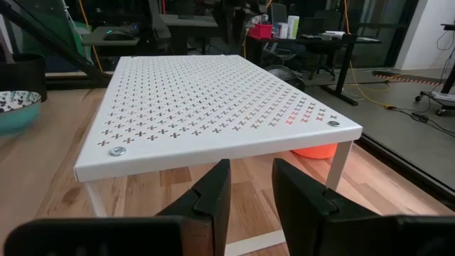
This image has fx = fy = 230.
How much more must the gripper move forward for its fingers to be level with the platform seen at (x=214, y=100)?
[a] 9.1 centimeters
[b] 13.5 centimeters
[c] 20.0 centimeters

b

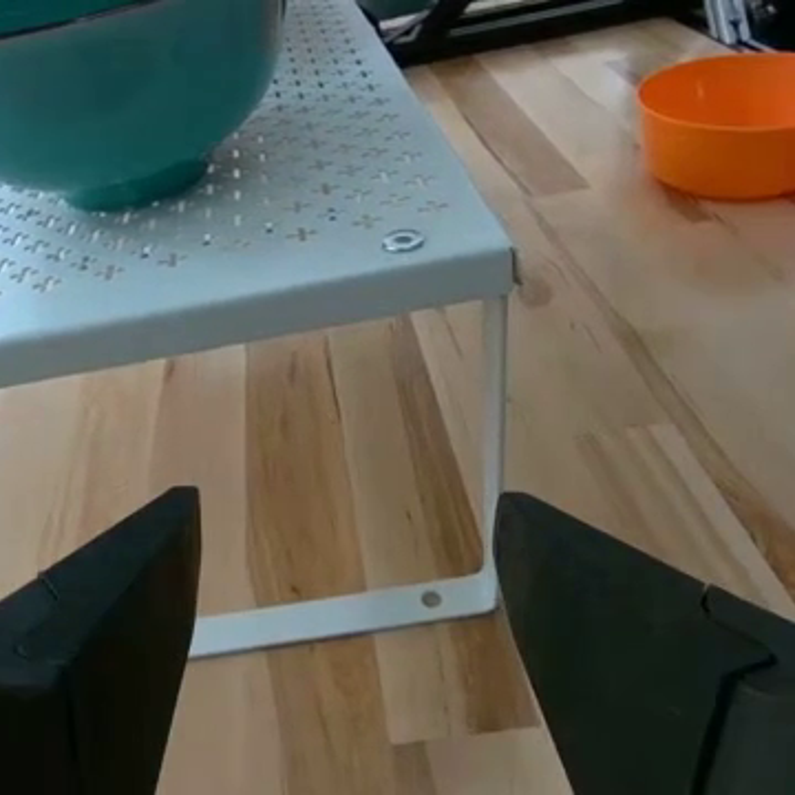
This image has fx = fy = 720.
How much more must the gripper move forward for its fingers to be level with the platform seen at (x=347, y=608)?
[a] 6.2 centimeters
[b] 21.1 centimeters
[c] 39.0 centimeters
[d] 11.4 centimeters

d

